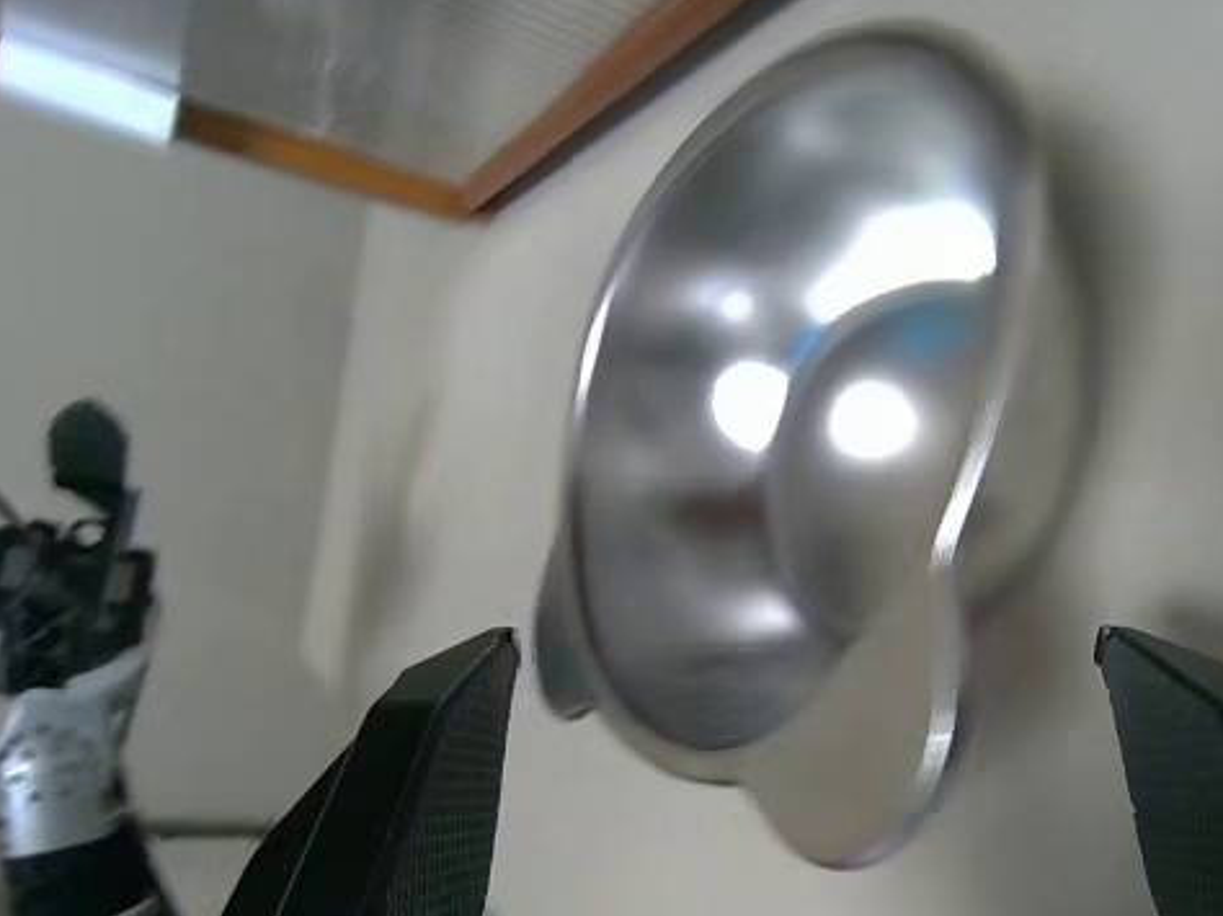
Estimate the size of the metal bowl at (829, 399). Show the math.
Actual size ≈ 12.3 cm
Edges: (673, 774), (972, 57)
Size in the image = √((972 - 673)² + (774 - 57)²) = 777 px
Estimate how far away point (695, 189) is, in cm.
19.7
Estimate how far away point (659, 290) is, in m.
0.211
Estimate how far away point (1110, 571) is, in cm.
14.7
